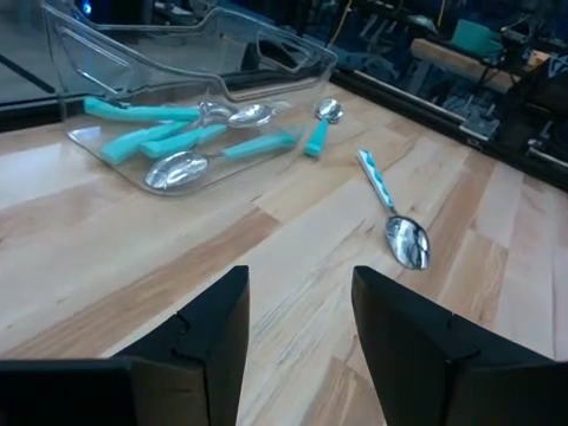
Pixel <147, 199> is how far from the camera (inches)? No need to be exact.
12 in.
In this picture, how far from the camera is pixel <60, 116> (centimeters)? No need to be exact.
35 cm.
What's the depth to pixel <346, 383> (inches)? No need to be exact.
9 in.
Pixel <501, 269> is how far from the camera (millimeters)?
369 mm.
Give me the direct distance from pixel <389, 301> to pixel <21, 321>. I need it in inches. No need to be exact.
8 in.
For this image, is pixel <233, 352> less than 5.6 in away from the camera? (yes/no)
Yes.
